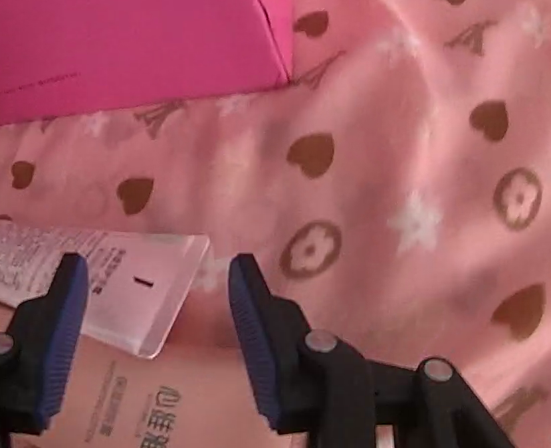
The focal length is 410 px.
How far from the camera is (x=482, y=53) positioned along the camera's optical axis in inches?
5.80

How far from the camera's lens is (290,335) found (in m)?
0.090

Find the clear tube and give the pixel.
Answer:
[39,259]

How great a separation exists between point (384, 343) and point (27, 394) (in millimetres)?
97

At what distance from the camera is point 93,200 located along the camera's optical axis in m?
0.173

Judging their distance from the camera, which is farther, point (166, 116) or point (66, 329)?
point (166, 116)

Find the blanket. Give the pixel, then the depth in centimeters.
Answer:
[474, 145], 13.6 centimeters

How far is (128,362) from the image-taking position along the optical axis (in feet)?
0.387

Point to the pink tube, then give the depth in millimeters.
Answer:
(173, 426), 109 millimeters

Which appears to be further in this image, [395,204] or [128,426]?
[395,204]

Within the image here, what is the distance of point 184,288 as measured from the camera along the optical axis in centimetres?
12.5

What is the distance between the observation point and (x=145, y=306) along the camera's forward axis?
0.398ft

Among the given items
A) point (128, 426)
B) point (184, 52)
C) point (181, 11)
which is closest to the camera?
point (128, 426)

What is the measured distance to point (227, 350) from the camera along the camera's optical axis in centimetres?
12.3

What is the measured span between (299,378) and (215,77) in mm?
132

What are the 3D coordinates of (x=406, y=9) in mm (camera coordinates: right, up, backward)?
(67, 94, -167)

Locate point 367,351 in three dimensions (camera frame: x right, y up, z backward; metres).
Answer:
(0.030, -0.039, -0.120)

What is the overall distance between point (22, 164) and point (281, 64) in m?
0.151

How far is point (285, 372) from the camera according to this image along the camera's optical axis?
0.080m
